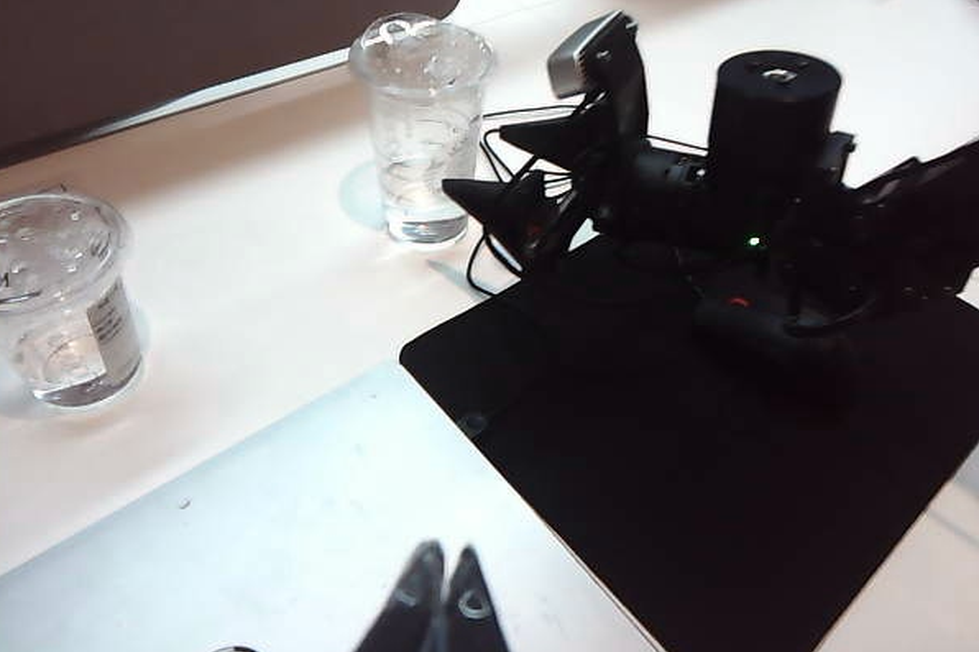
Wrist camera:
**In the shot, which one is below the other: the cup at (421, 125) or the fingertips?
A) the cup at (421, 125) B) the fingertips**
B

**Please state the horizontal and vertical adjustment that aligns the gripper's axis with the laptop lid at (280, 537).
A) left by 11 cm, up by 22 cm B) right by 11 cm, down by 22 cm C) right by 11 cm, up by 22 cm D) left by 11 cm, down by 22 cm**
D

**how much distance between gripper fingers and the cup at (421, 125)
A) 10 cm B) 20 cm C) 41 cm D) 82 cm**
C

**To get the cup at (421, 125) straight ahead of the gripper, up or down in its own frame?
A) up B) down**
B

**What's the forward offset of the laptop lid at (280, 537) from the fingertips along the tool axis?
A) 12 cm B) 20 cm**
B

